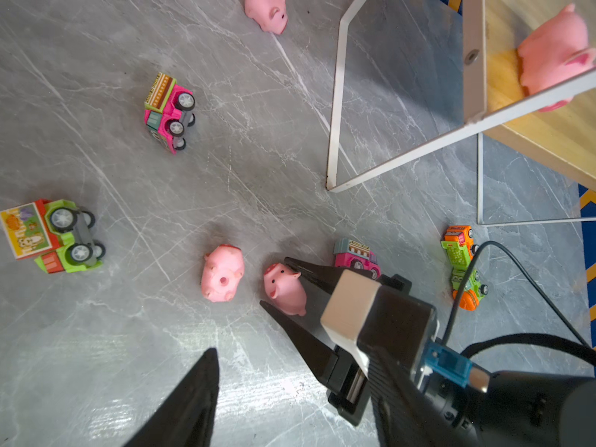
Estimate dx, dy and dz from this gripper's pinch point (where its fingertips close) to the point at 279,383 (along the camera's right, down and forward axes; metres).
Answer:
(-0.017, 0.093, 0.146)

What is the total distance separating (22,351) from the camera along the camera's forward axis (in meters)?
0.166

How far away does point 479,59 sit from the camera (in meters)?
0.139

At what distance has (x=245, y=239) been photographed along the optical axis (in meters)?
0.237

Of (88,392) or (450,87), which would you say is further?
(450,87)

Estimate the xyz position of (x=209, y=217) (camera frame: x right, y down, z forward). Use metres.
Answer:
(-0.080, -0.005, 0.224)

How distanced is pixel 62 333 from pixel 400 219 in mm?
343

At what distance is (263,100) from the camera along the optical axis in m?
0.255

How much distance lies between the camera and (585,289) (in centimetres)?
55.4

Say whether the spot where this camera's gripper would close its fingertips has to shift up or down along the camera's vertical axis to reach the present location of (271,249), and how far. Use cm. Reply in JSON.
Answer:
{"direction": "up", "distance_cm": 2.6}

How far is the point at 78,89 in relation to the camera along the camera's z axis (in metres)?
0.189

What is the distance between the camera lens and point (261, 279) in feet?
0.790

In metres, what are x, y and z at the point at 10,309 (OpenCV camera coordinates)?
(-0.191, 0.053, 0.165)

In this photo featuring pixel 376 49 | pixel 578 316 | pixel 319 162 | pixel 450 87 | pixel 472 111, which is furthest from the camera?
pixel 578 316

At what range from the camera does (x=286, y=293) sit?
0.223m

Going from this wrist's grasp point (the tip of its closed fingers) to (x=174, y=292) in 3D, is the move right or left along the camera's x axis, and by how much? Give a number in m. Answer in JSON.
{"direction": "left", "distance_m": 0.101}

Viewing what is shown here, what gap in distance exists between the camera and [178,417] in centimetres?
6.4

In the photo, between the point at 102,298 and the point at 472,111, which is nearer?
the point at 472,111

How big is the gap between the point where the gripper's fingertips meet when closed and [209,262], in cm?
12.4

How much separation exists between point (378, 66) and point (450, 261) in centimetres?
27.2

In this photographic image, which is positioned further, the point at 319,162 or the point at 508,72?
the point at 319,162

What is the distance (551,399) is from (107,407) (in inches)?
10.62

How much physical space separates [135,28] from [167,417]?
26.8 centimetres

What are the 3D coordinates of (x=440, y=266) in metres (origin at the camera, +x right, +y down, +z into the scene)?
(0.199, 0.056, 0.354)

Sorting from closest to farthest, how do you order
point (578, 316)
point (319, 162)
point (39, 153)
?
point (39, 153) < point (319, 162) < point (578, 316)

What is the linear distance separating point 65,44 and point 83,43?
0.012 metres

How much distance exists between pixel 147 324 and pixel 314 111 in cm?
25.0
